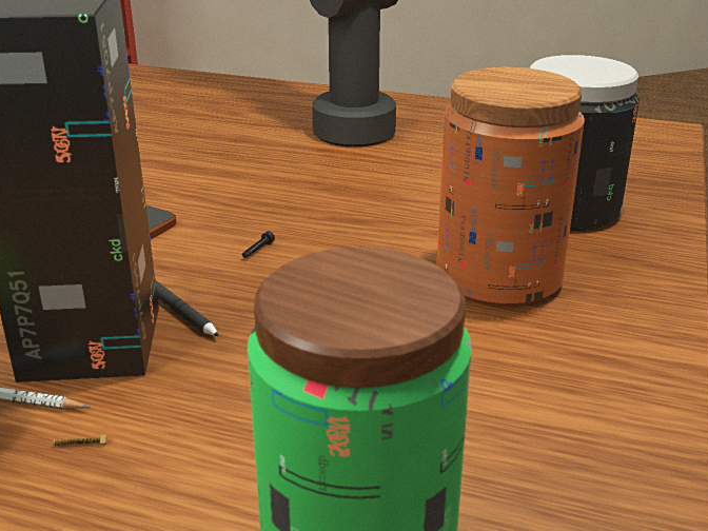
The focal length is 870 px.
the bolt at (82,440) depth from viewpoint - 46.1 centimeters
the jar at (509,182) depth from viewpoint - 53.6 centimeters
the surface at (362,367) depth from viewpoint - 27.6 centimeters
the surface at (329,237) depth from viewpoint - 67.5 centimeters
the surface at (208,325) depth from viewpoint - 55.1 centimeters
the surface at (624,85) depth from viewpoint - 63.4 centimeters
depth to the surface at (263,238) - 65.8 centimeters
distance camera to the surface at (266,90) - 100.3 centimeters
